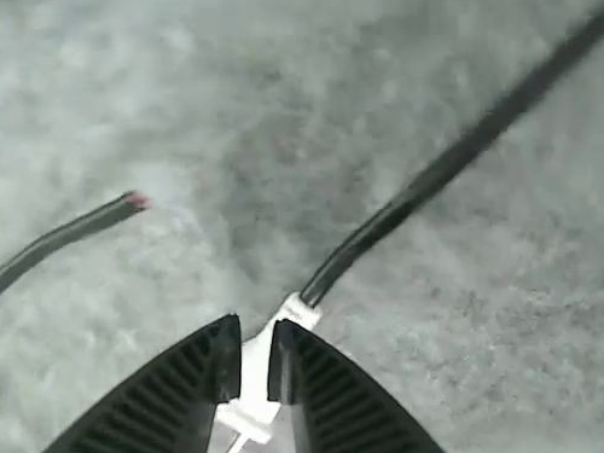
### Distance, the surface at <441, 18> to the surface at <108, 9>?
0.079 m

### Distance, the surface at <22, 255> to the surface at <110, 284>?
0.029 m

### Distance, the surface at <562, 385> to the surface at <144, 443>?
0.113 m

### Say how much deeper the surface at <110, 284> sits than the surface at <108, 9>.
0.023 m

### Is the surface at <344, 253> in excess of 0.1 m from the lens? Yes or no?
Yes

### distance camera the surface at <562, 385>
0.149 m

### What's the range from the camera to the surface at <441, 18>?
0.125 m

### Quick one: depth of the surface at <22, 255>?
0.160 m

